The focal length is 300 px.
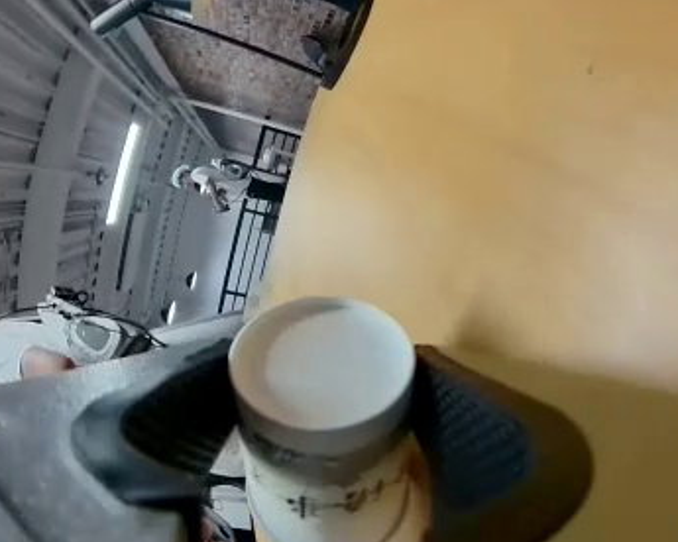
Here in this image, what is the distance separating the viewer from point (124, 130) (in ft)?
10.701

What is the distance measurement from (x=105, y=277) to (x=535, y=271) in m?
5.343

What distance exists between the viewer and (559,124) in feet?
0.292

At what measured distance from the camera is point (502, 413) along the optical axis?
6.1 centimetres

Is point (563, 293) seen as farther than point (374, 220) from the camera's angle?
No

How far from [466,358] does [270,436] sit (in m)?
0.086

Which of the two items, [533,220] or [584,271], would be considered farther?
[533,220]

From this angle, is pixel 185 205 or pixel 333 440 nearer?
pixel 333 440

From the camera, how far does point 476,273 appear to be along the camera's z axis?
0.127 meters

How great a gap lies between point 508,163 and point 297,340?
0.111 meters

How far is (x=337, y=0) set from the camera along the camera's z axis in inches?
32.70

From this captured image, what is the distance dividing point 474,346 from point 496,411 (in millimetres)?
64

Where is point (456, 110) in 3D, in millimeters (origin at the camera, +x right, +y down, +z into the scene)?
(71, -90, 149)

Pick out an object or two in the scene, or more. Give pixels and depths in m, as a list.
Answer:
- cup [317, 385]: 0.081 m

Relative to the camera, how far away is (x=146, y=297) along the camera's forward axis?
189.00 inches

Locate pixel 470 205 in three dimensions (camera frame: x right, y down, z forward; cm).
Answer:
(6.4, -3.0, 13.5)

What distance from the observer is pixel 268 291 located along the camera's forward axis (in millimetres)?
703

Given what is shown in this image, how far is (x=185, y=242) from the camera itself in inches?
187.12
